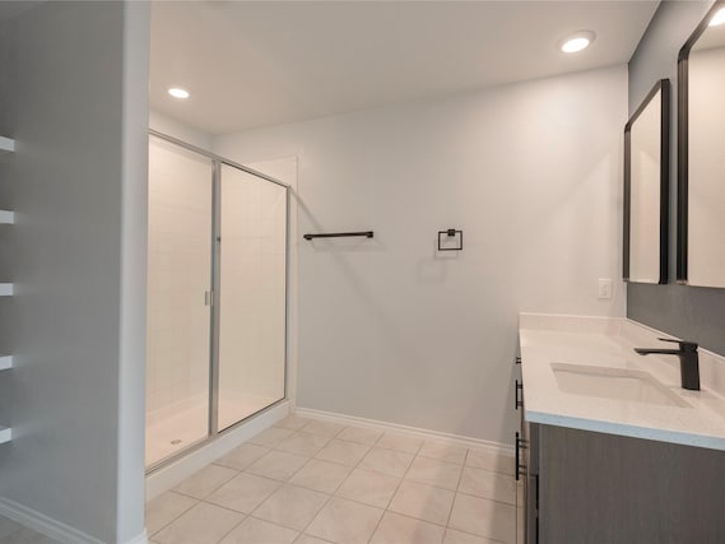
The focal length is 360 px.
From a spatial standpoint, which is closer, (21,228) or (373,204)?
(21,228)

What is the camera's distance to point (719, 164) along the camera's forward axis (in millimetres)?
1148

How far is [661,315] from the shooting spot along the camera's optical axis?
161 cm

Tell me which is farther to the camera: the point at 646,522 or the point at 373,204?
the point at 373,204

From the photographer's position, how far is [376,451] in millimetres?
2386

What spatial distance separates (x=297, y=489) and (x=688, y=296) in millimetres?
2004

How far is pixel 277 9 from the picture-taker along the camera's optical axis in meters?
1.70

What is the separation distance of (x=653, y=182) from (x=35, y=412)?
293 cm

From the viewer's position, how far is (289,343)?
3.00 m

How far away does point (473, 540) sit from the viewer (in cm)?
159

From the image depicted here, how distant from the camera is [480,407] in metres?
2.42

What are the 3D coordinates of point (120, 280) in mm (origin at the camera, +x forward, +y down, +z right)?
(1422, 35, -942)

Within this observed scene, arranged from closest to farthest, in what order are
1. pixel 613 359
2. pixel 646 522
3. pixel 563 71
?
pixel 646 522, pixel 613 359, pixel 563 71

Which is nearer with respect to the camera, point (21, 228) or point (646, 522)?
point (646, 522)

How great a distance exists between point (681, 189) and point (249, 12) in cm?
198

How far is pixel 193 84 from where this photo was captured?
7.86 ft

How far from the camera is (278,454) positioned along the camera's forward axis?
2.35m

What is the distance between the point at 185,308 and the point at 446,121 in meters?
2.37

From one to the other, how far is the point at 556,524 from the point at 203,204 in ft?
8.46

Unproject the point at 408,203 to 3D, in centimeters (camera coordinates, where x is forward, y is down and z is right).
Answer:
(261, -49, 33)

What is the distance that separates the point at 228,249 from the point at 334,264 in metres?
0.79

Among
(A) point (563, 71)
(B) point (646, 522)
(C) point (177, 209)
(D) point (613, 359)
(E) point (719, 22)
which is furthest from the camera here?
(C) point (177, 209)

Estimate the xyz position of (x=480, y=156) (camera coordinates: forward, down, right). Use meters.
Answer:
(2.42, -0.77, 0.79)
